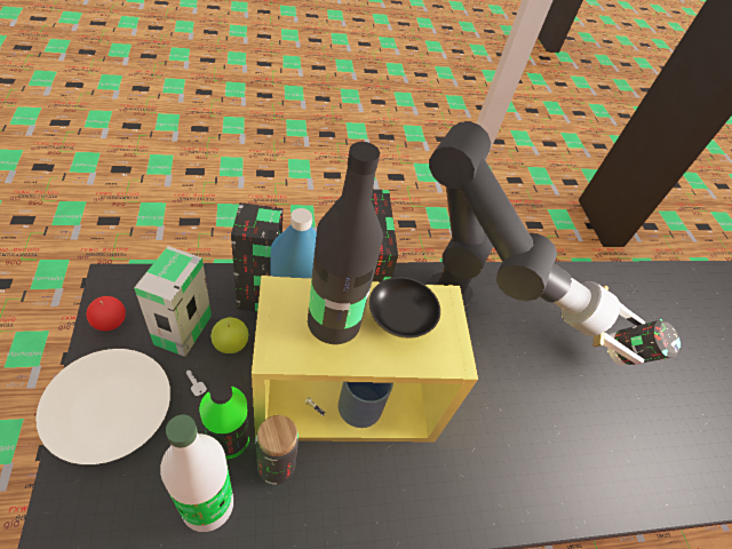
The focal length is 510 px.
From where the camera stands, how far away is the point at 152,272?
80.9 cm

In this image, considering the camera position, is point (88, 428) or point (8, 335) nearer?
point (88, 428)

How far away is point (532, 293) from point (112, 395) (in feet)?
2.31

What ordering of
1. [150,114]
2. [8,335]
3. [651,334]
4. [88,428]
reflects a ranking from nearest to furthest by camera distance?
[88,428]
[651,334]
[8,335]
[150,114]

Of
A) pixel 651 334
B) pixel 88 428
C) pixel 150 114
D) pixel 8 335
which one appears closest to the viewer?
pixel 88 428

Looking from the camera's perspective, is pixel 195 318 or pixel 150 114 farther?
pixel 150 114

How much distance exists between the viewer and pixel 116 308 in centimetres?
90.1

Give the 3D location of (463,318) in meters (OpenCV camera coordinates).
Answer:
(0.145, 0.065, 0.763)

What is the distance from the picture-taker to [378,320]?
0.70 metres

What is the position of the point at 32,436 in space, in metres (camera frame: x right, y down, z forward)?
(-0.916, 0.445, 1.412)

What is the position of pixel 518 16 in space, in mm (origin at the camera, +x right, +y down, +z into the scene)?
(583, -984, 1959)

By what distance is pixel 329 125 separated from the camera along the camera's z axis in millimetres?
2473

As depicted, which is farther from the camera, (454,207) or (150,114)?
(150,114)

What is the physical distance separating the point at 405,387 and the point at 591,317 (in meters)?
0.34

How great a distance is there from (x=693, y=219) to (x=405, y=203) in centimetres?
140.4

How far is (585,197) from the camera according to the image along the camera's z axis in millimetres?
2339

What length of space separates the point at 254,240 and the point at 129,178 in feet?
4.86

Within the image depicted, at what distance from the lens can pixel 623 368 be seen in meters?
1.04

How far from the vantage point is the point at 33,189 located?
1956 millimetres

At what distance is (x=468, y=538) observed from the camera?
0.80 metres

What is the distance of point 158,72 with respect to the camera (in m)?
2.53

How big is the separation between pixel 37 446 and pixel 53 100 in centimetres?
161.3

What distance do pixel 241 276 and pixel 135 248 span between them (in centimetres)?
112.7
